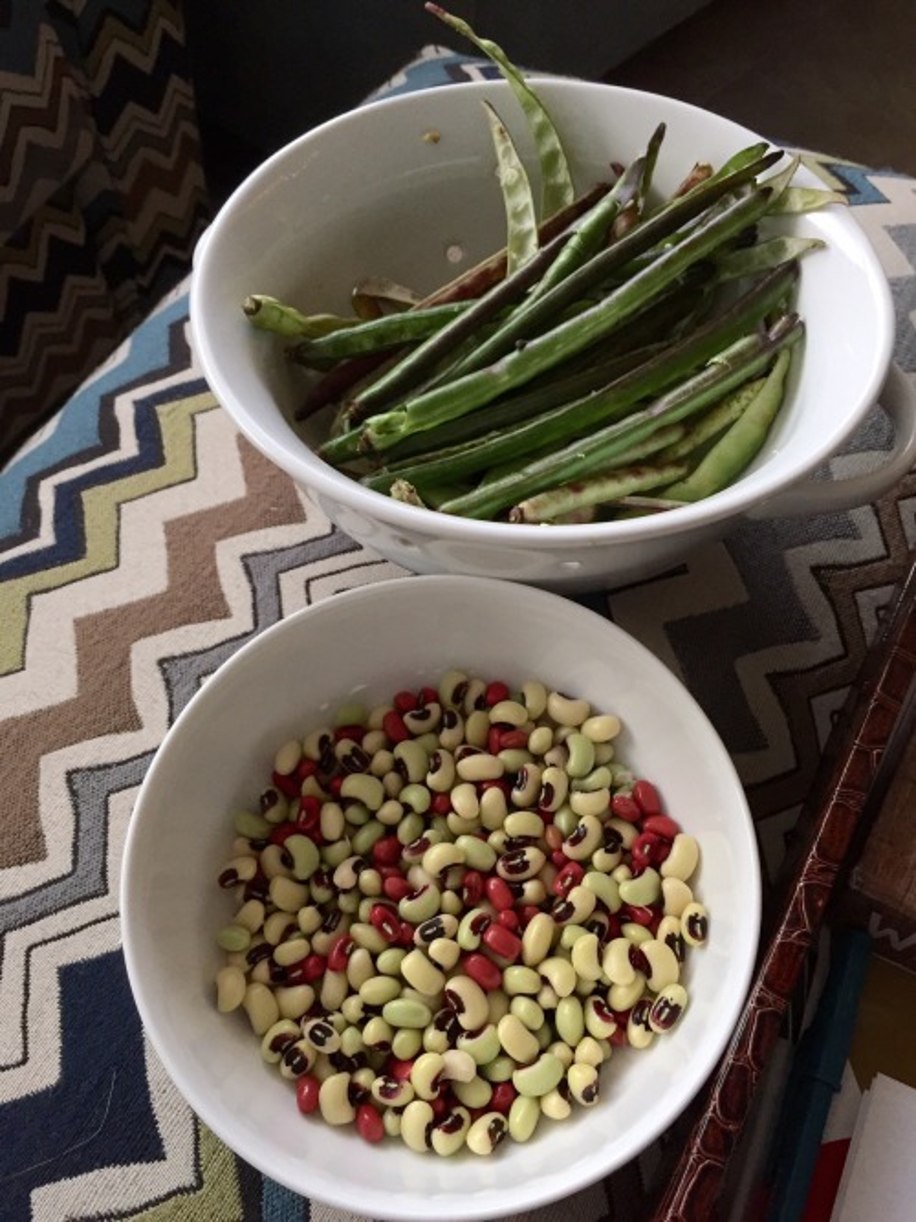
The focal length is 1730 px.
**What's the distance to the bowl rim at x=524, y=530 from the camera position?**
20.0 in

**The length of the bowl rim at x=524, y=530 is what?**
8.1 in

